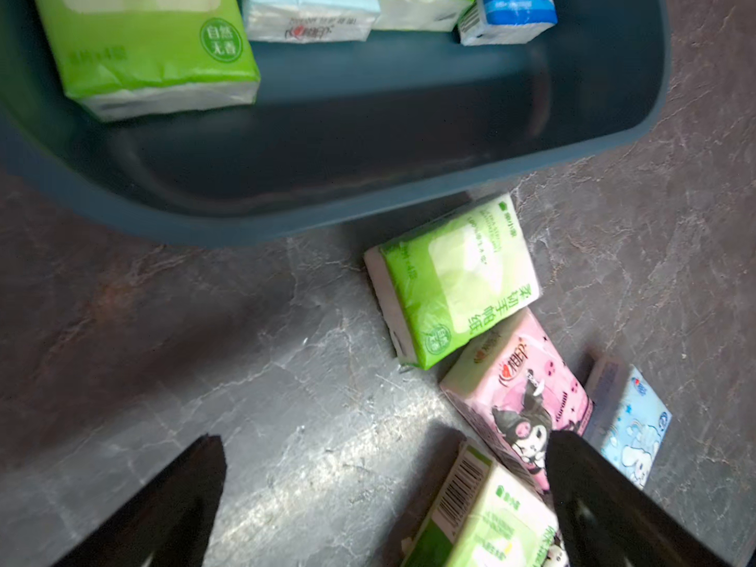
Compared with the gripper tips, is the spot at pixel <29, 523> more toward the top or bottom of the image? bottom
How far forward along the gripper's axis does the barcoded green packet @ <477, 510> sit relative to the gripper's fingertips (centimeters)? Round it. 3
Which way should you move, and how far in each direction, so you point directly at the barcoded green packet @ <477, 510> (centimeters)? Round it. right 4; down 7
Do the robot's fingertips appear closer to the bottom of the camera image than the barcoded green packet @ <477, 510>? no
